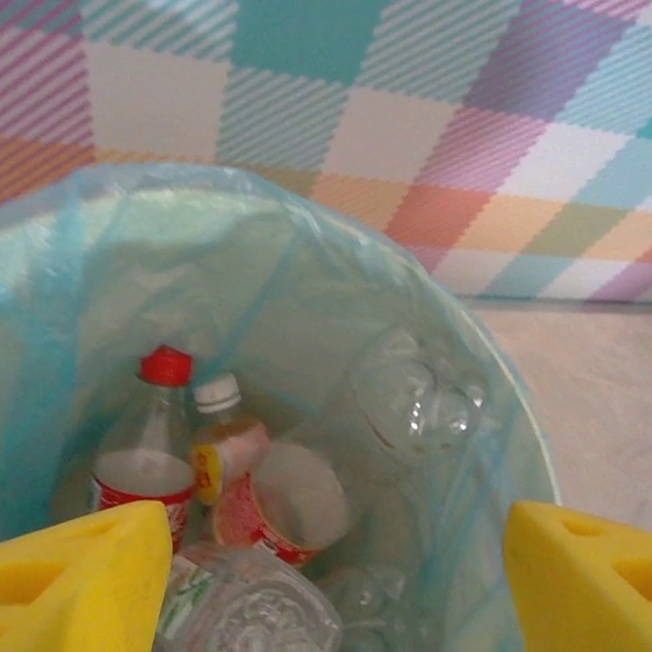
Relative to the bottle at (140,465), tell me if the bin at (34,311) is right or left in the image.

left

Judging by the image, which way, down or up, should the bin at (34,311) go to reach the bottle at (140,465)?

down

